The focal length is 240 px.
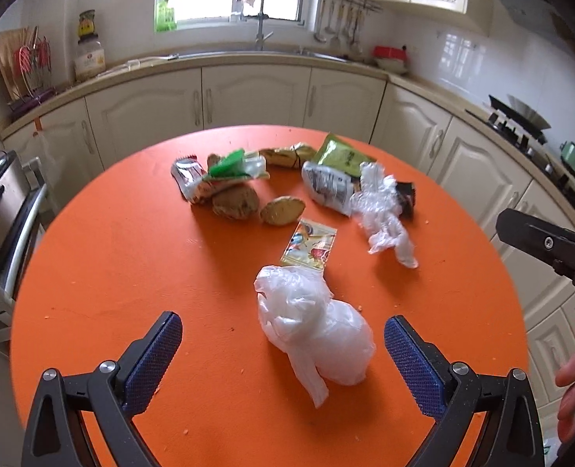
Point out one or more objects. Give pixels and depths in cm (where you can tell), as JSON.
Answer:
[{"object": "round orange table", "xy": [124, 270], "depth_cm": 23.7}, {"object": "green packet", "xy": [340, 156], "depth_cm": 38.6}, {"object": "silver wrapper", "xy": [326, 187], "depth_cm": 34.4}, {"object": "crumpled white plastic bag", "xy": [316, 332], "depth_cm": 15.6}, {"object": "green carton", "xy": [228, 166]}, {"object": "small colourful sachet", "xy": [310, 246]}]

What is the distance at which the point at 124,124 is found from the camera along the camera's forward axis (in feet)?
2.29

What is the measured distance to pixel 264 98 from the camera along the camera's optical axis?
0.89 m

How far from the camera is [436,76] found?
44.50 inches

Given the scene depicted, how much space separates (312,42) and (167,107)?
1029 mm

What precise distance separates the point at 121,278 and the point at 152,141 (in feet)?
2.56

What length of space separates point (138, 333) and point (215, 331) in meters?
0.08

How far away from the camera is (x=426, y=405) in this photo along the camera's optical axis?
0.208 feet

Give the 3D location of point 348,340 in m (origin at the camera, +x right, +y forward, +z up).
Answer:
(0.043, 0.156, -0.074)

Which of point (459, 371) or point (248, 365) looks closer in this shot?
point (459, 371)

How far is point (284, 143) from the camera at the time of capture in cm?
45.7

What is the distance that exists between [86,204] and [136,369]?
36.5cm

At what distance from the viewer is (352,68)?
90.6 cm

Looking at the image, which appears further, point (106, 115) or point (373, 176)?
point (106, 115)

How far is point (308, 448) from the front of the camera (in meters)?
0.15

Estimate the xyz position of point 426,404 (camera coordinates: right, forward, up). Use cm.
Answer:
(5.2, 6.3, -6.2)

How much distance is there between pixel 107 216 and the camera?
0.29 metres

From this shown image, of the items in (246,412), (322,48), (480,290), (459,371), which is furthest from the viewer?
(322,48)
